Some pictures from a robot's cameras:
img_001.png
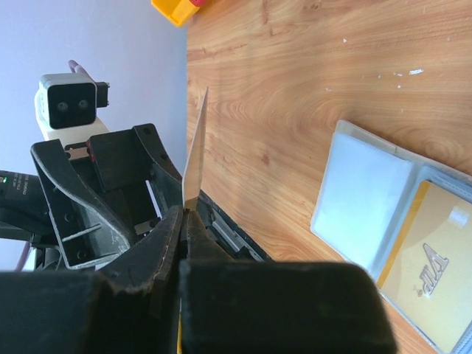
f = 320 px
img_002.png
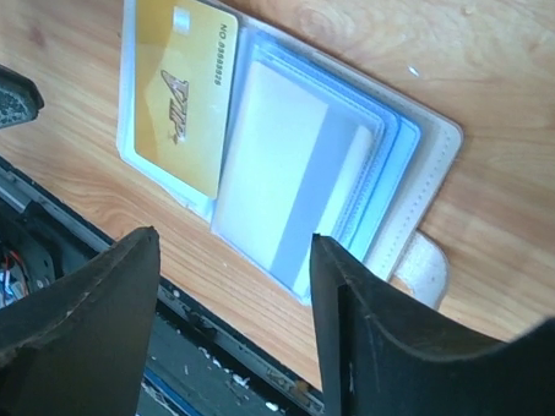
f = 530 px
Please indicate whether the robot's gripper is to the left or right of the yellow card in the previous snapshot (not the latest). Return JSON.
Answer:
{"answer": "left"}
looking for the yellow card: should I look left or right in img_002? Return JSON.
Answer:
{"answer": "left"}
